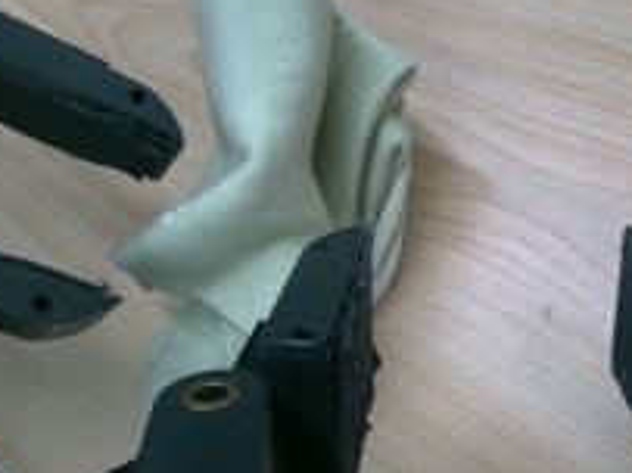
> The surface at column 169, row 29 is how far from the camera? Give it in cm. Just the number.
24.1
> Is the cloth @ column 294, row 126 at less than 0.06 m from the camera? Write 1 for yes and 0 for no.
0
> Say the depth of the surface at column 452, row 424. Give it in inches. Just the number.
5.7
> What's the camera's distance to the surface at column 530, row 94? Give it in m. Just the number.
0.166
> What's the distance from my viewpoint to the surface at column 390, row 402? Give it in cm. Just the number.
15.3
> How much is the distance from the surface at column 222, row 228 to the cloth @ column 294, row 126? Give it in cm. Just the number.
2.4
